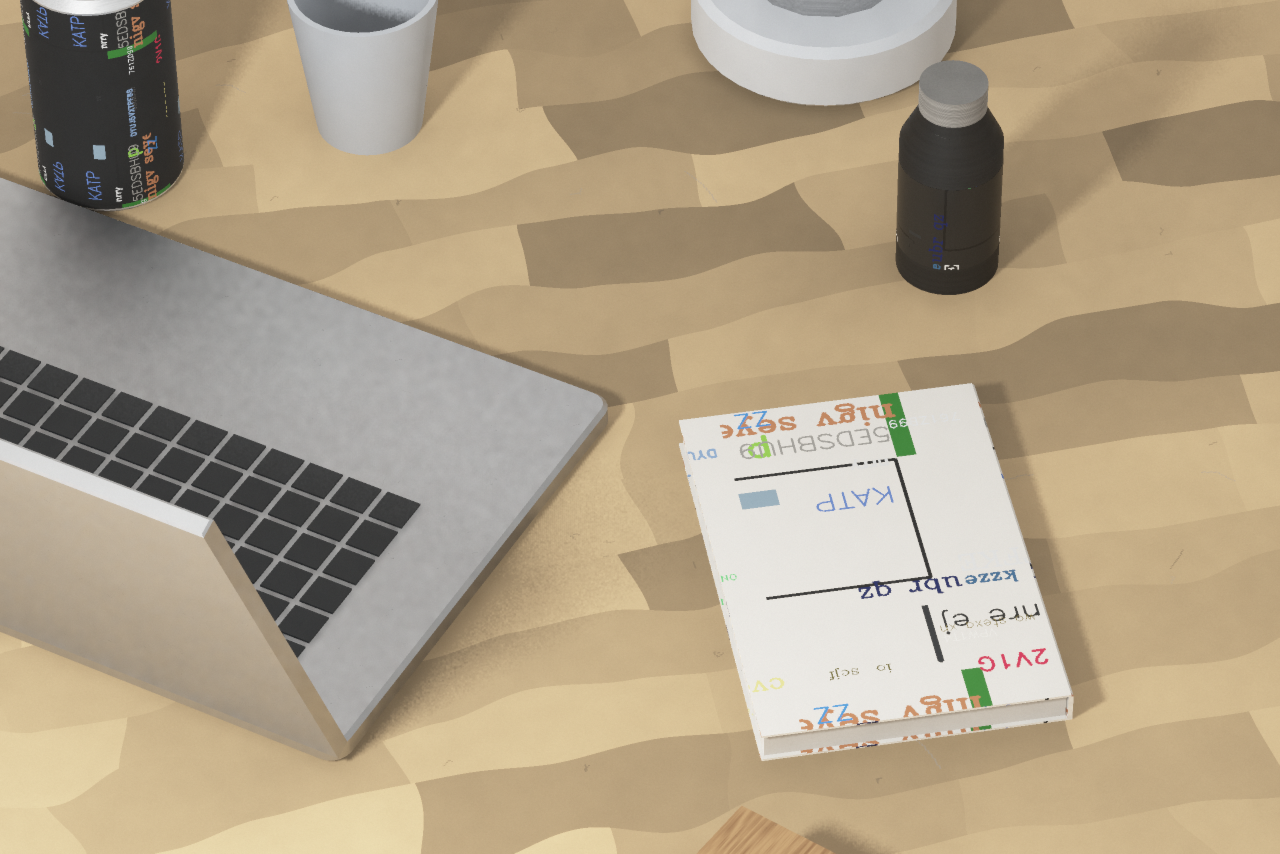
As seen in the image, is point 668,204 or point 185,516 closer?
point 185,516

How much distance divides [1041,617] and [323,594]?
0.30 meters

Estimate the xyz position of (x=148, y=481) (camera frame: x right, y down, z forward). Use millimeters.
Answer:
(-209, 23, 2373)

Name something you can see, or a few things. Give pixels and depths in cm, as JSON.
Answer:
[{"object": "bottle", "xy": [949, 183], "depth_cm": 242.8}, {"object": "book", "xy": [872, 572], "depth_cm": 232.8}]

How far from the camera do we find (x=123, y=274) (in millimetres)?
2470

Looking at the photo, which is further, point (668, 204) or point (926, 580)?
point (668, 204)

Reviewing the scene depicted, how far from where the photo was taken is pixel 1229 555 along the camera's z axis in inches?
92.66

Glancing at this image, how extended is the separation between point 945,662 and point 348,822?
254 mm

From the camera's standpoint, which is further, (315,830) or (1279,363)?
(1279,363)

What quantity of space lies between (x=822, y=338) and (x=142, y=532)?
44.5cm

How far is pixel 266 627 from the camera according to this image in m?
2.16

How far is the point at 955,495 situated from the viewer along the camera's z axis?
236.0 centimetres

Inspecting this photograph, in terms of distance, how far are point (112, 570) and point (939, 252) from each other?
1.510ft

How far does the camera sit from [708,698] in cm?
229.6

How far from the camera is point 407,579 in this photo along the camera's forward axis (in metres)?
2.33

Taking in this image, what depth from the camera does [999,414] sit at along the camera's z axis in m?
2.42

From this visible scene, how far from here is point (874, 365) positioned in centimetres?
244.1

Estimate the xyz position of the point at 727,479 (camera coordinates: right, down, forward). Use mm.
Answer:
(37, 22, 2369)
